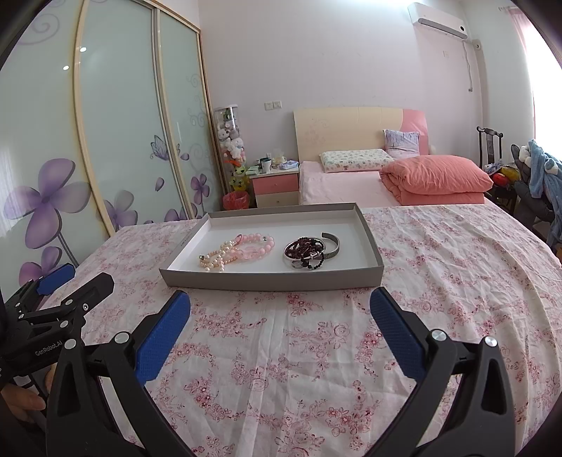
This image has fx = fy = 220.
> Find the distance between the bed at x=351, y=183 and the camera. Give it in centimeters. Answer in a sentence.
The bed at x=351, y=183 has a depth from the camera of 147.7 cm.
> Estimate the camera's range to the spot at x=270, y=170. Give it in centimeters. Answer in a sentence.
From the lens, the spot at x=270, y=170 is about 201.6 cm away.
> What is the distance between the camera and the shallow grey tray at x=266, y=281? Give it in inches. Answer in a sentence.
Looking through the camera, the shallow grey tray at x=266, y=281 is about 10.5 in away.
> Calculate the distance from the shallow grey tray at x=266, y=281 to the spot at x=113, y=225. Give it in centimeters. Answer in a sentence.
The distance from the shallow grey tray at x=266, y=281 to the spot at x=113, y=225 is 104.0 cm.
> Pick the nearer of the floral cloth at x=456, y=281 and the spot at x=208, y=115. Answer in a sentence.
Comparing the floral cloth at x=456, y=281 and the spot at x=208, y=115, the smaller distance from the camera belongs to the floral cloth at x=456, y=281.
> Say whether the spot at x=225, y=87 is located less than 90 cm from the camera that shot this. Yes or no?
no
